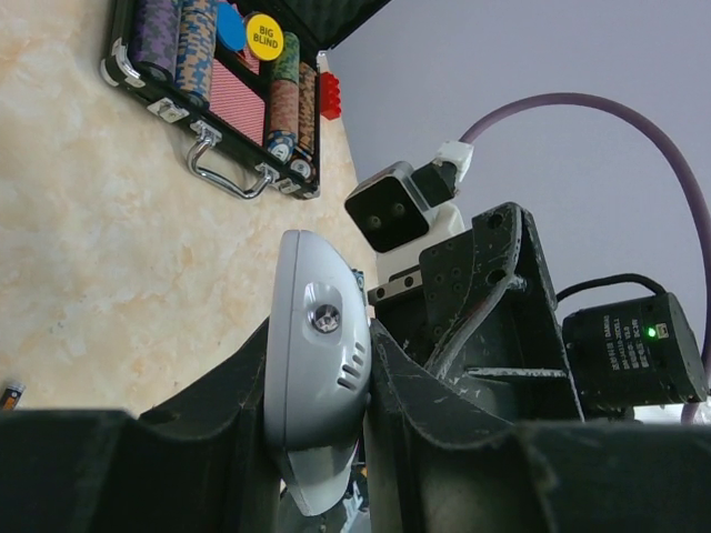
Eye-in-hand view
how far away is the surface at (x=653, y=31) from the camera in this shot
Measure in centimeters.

In camera coordinates, the surface at (x=653, y=31) has a depth of 64.7 centimeters.

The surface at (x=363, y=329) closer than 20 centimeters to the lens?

Yes

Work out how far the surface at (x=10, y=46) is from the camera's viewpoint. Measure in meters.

The surface at (x=10, y=46) lies at roughly 0.315 meters from the camera.

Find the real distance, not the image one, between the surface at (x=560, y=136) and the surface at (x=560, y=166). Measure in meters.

The distance separating the surface at (x=560, y=136) and the surface at (x=560, y=166) is roughly 0.044 meters.

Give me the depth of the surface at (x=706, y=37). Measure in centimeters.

In this image, the depth of the surface at (x=706, y=37) is roughly 63.1 centimeters.

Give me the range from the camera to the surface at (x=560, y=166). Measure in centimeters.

In this image, the depth of the surface at (x=560, y=166) is roughly 73.4 centimeters.

